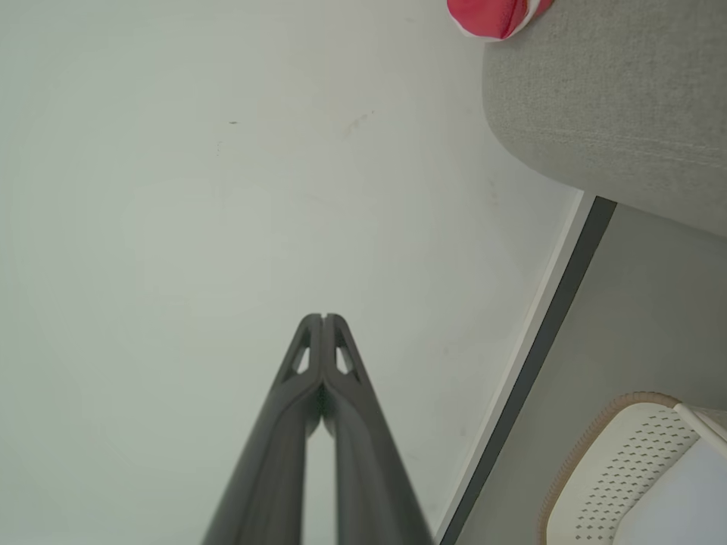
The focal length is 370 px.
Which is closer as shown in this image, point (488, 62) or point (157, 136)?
point (488, 62)

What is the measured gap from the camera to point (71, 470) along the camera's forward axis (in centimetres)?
67.2

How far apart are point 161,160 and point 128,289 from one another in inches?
8.49

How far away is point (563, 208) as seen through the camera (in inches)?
24.38

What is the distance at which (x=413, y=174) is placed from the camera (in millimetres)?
561

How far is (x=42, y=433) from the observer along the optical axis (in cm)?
62.8

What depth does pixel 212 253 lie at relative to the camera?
55.7 cm

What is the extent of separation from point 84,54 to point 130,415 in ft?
1.962

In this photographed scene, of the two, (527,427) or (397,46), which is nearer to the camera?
(397,46)

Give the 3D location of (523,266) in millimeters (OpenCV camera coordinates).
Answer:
(268, -10, 646)

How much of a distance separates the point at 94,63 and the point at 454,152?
1.617ft

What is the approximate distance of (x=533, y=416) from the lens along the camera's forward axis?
2.425 feet

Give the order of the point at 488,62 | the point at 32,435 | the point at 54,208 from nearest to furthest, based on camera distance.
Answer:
the point at 488,62
the point at 54,208
the point at 32,435

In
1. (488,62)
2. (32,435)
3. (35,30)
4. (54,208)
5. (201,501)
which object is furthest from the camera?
(201,501)

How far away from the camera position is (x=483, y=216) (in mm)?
603

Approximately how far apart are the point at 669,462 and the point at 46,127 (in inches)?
35.23

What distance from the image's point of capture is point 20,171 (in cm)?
46.6

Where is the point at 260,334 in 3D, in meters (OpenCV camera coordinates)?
(-0.180, 0.107, 0.622)

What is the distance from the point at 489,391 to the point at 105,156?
2.541ft

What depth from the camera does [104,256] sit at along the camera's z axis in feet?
1.739

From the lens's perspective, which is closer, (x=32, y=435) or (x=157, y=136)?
(x=157, y=136)

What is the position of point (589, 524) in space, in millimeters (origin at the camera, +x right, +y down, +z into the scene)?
(297, 329, 467)

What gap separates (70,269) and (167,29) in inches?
14.80
